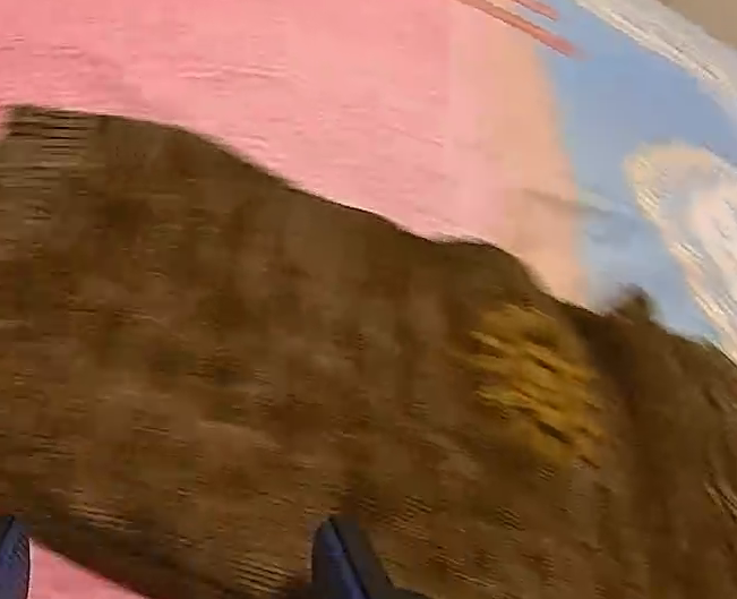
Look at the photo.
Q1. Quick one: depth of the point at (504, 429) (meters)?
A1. 0.201 m

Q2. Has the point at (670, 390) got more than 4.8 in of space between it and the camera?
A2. Yes

